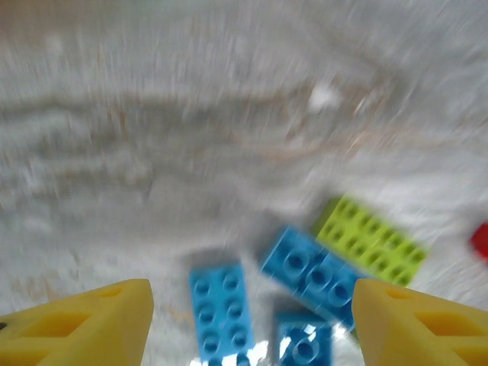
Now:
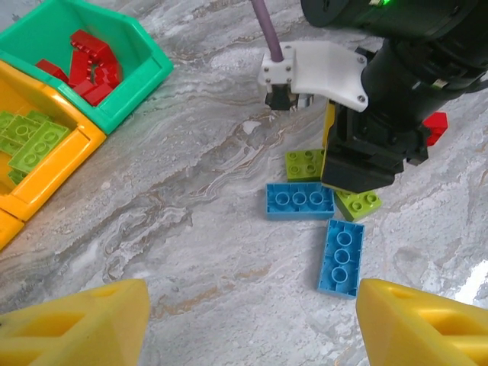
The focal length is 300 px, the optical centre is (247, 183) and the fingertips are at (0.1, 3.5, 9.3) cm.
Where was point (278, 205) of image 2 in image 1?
[282, 272]
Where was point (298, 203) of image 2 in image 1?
[310, 287]
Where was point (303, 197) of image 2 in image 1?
[321, 282]
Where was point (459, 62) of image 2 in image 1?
out of view
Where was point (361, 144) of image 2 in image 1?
out of view
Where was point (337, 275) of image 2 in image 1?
out of view
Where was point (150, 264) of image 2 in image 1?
[59, 218]
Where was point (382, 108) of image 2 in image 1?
out of view
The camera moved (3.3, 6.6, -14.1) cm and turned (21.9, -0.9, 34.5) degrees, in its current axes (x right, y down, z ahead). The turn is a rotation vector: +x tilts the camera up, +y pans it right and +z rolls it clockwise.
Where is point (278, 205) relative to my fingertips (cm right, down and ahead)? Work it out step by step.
Same point in image 1: (282, 272)
Lens distortion: small
Corrected for the turn = (282, 272) rotated by (-21.9, 0.9, -34.5) degrees = (385, 365)
Parallax in y = 365 - 205 = 160 px
Pixels from centre = 365 - 183 = 182 px
Depth = (focal length * move down - pixels from centre * move ahead) / parallax = (300 * 6.6 - 182 * (-14.1)) / 160 = (1980 - (-2566.2)) / 160 = 4546.2 / 160 = 28.4 cm
Right of the camera = (x - centre x) * depth / focal length = (278 - 247) * 28.4 / 300 = 2.9 cm
Down from the camera = (y - centre y) * depth / focal length = (205 - 183) * 28.4 / 300 = 2.1 cm
Offset = (right, down, depth) - fingertips = (2.9, 2.1, 28.4) - (0.1, 3.5, 9.3) = (2.8, -1.4, 19.1) cm
Between the fingers? no
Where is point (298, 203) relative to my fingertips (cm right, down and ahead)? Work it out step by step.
Same point in image 1: (310, 287)
Lens distortion: small
Corrected for the turn = (310, 287) rotated by (-21.9, 0.9, -34.5) degrees = (424, 361)
Parallax in y = 361 - 203 = 158 px
Pixels from centre = 361 - 183 = 178 px
Depth = (focal length * move down - pixels from centre * move ahead) / parallax = (300 * 6.6 - 178 * (-14.1)) / 158 = (1980 - (-2509.8)) / 158 = 4489.8 / 158 = 28.4 cm
Right of the camera = (x - centre x) * depth / focal length = (298 - 247) * 28.4 / 300 = 4.8 cm
Down from the camera = (y - centre y) * depth / focal length = (203 - 183) * 28.4 / 300 = 1.9 cm
Offset = (right, down, depth) - fingertips = (4.8, 1.9, 28.4) - (0.1, 3.5, 9.3) = (4.7, -1.6, 19.1) cm
Between the fingers? no
